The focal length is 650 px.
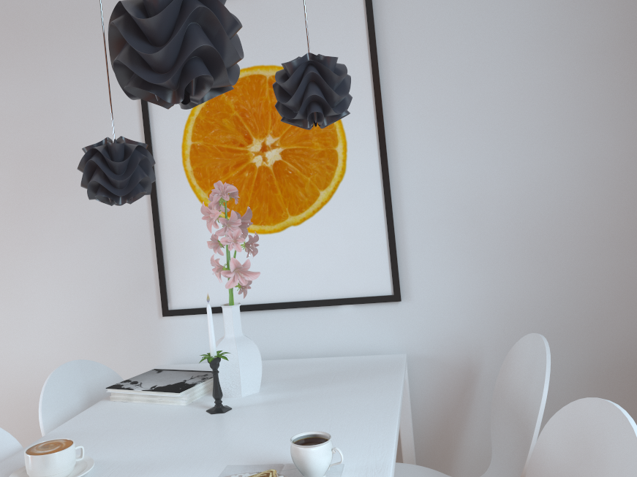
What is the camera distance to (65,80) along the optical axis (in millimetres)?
2204

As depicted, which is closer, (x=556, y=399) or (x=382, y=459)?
(x=382, y=459)

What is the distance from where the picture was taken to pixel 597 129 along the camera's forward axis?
6.38 feet

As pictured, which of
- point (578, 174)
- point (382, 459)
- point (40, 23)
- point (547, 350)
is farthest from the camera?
point (40, 23)

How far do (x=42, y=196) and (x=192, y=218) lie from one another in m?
0.57

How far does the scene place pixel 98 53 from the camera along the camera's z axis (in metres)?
2.18

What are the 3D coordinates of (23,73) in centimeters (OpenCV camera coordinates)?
(-105, -59, 223)

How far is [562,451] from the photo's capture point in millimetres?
1257

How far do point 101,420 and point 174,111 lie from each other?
103 cm

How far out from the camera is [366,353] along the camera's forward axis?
2092 mm

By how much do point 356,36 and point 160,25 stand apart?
2.85ft

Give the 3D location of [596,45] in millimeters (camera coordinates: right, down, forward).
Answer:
(809, -564, 1929)

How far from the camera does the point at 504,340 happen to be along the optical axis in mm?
2021

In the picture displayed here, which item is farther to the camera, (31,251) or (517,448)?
(31,251)

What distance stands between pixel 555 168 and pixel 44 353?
182 cm

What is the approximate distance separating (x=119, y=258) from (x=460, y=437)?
49.7 inches

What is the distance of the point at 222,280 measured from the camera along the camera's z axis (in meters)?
2.14

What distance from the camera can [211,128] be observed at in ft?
6.95

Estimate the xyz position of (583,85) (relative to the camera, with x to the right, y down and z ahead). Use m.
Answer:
(0.78, -0.45, 1.94)

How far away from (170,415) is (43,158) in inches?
44.7

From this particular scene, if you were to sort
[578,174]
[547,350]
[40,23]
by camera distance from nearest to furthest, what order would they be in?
1. [547,350]
2. [578,174]
3. [40,23]

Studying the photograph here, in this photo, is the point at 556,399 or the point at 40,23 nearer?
the point at 556,399

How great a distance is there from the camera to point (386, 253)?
6.73 ft
